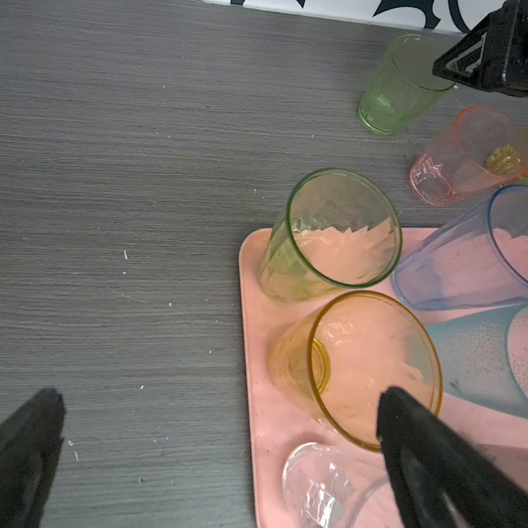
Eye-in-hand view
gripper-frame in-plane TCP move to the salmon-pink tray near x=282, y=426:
0.063 metres right, then 0.203 metres down.
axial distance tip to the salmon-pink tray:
0.128 metres.
